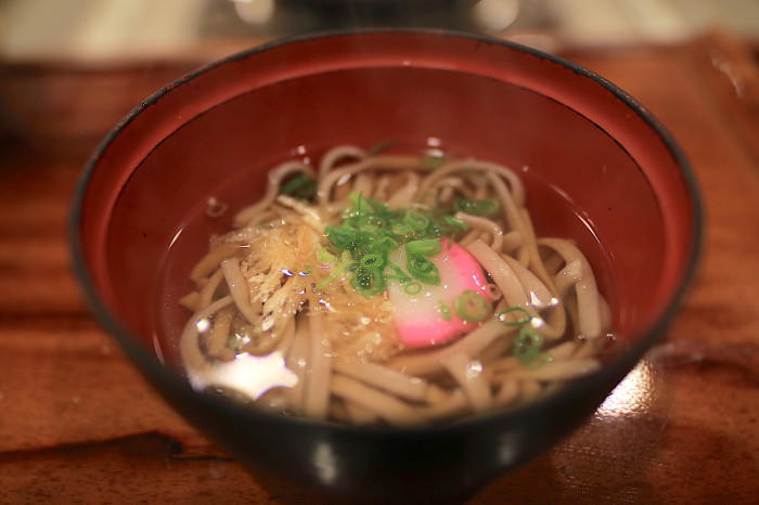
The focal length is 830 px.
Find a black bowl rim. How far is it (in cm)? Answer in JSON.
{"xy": [467, 423], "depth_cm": 16.6}
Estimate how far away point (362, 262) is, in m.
0.245
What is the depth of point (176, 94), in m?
0.233
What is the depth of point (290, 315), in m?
0.242
